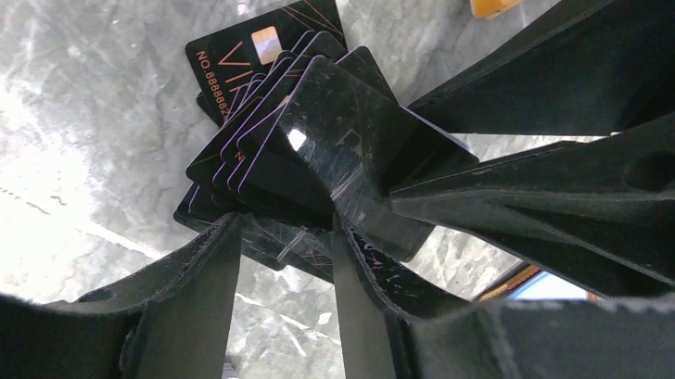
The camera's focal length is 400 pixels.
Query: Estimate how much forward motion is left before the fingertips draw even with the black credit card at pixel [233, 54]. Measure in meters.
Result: About 0.035m.
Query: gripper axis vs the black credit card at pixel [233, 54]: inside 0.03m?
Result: nope
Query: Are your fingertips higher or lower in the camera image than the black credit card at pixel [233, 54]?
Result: Lower.
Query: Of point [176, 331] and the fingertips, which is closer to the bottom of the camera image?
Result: Point [176, 331].
